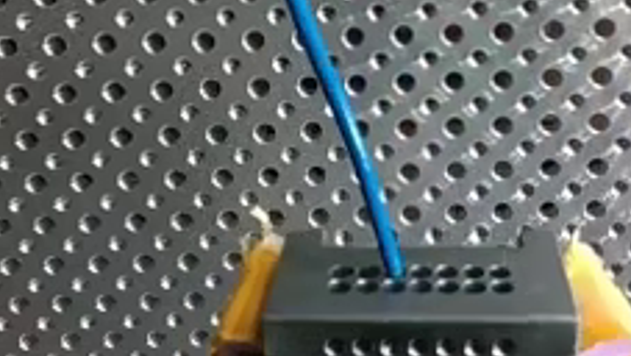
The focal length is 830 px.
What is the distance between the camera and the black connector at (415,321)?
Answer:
10.5 cm
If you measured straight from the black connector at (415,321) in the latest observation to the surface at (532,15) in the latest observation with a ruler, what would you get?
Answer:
24.4 cm
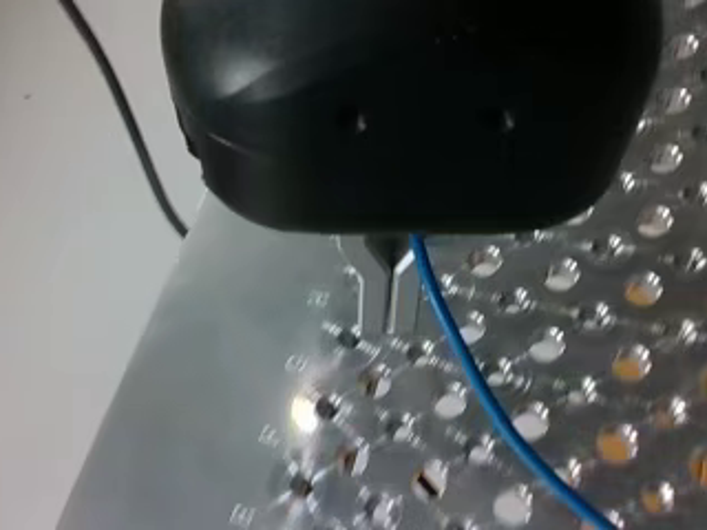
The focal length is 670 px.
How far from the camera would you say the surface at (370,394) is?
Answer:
17.9 cm
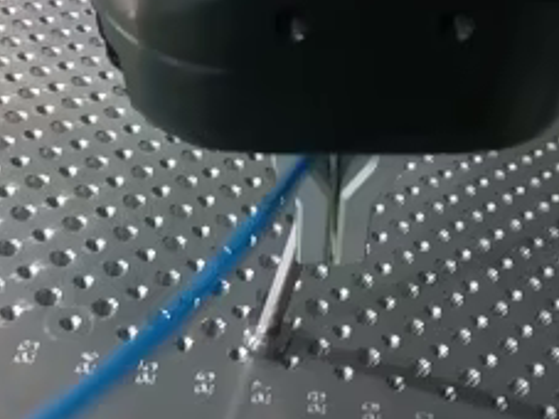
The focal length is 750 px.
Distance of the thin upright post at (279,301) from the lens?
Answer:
26.1 cm
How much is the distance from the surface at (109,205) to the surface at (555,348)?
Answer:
19.4 cm
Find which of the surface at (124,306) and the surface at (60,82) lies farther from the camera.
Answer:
the surface at (60,82)
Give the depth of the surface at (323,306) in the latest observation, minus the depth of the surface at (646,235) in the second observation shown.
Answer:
11.5 cm
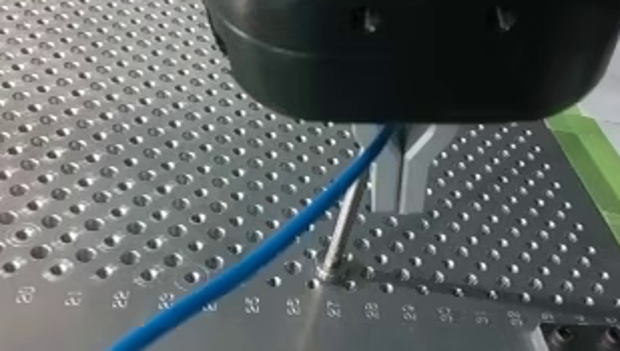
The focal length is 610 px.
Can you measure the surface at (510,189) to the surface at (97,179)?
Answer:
25.8 cm
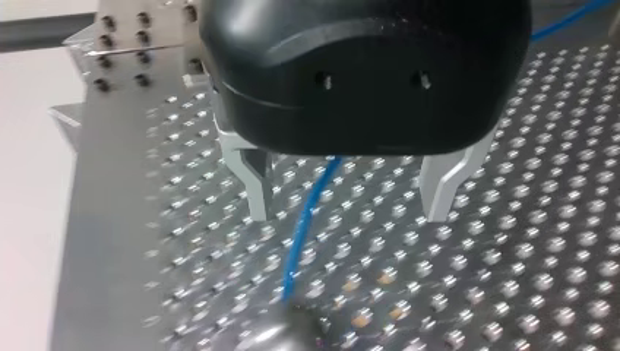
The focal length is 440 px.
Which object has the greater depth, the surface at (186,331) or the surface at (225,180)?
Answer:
the surface at (225,180)
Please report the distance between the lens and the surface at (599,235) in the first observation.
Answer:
35.7 cm
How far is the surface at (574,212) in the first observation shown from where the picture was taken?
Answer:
35.4 cm
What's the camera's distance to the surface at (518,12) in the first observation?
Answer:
32.3 cm
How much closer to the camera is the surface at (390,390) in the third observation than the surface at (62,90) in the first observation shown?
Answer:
9.0 cm
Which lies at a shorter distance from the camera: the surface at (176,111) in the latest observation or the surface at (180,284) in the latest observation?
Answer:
the surface at (180,284) in the latest observation
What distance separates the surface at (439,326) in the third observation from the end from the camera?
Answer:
30.4 cm
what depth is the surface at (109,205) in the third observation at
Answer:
30.9 cm
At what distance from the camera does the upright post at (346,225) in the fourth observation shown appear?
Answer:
29.6 cm
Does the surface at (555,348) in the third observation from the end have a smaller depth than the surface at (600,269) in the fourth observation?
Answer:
yes
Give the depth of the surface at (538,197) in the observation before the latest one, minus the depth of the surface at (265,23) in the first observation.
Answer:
6.6 cm
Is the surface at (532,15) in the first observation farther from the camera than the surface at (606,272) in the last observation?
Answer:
yes
